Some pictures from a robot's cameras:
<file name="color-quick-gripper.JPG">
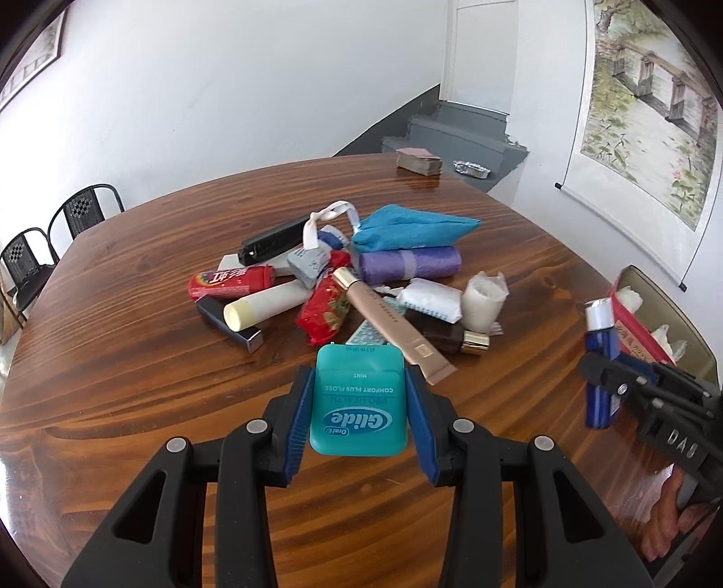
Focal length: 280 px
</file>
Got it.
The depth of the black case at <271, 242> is 28.5 centimeters.
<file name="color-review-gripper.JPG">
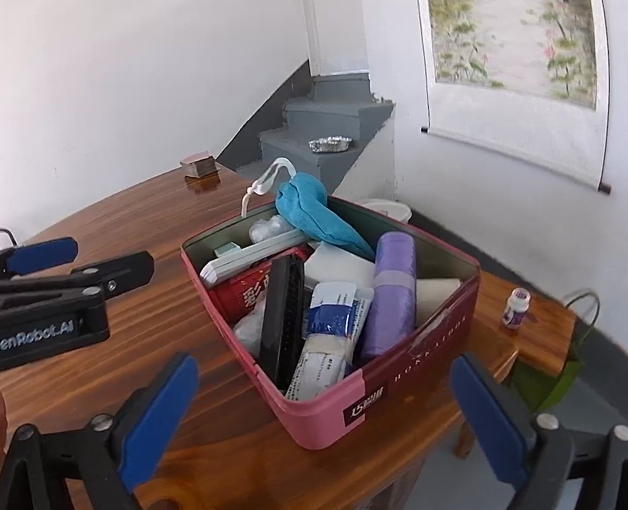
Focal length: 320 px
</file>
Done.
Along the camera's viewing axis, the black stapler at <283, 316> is 21.6 centimeters out.
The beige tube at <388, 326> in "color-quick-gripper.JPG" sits 20.1 centimeters from the camera.
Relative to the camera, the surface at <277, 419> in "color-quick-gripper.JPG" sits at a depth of 8.5 centimeters.
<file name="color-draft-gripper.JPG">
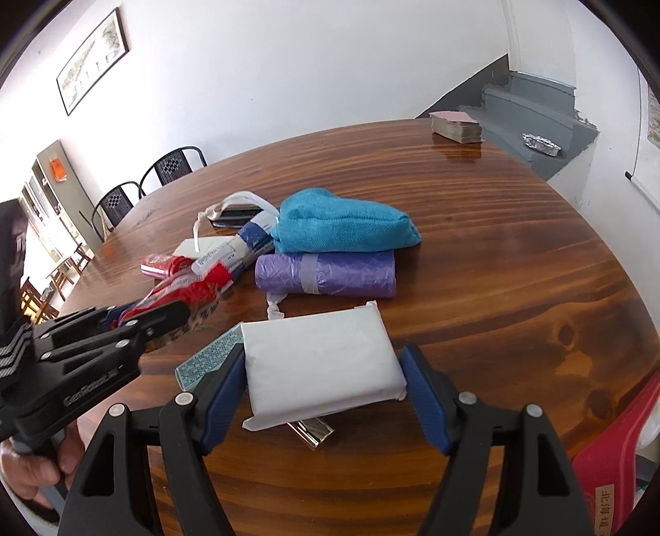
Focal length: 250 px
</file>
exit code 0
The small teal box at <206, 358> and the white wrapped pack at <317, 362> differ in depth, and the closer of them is the white wrapped pack.
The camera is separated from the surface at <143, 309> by 13.7 centimeters.
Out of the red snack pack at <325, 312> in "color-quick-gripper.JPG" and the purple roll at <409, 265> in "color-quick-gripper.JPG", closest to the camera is the red snack pack.
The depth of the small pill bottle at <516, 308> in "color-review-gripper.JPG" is 57.1 centimeters.
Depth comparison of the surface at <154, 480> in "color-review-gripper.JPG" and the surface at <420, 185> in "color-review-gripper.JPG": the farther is the surface at <420, 185> in "color-review-gripper.JPG".
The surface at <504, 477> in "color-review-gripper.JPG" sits 5.7 centimeters from the camera.
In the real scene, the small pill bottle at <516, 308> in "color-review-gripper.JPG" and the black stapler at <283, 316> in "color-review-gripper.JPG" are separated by 58.0 centimeters, point to point.
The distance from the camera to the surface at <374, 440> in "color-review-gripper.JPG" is 18.0 centimeters.
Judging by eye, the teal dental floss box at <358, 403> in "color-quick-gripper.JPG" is 10.5 centimeters from the camera.
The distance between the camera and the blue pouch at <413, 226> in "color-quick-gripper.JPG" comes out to 26.8 centimeters.
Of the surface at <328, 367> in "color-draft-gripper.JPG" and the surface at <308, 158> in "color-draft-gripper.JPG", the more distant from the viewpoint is the surface at <308, 158> in "color-draft-gripper.JPG".
